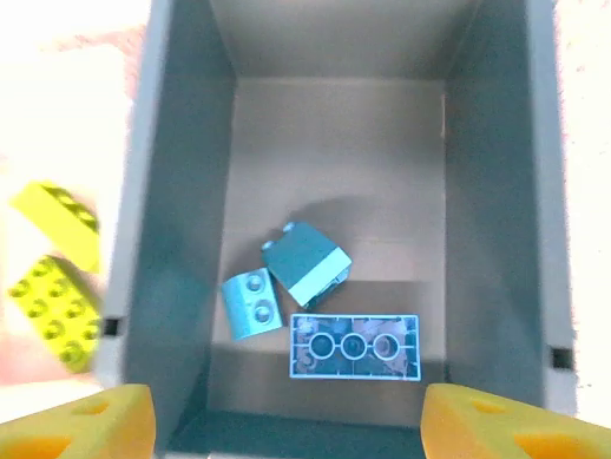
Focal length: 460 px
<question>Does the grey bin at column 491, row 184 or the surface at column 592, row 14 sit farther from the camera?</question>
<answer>The surface at column 592, row 14.</answer>
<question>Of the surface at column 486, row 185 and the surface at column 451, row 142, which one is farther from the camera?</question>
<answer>The surface at column 451, row 142.</answer>
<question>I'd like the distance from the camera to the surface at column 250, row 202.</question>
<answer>Roughly 278 mm.</answer>
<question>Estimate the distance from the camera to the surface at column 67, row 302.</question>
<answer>Roughly 248 mm.</answer>
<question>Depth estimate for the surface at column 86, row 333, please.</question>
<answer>Roughly 244 mm.</answer>
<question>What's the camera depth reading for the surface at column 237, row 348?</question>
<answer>Roughly 258 mm.</answer>
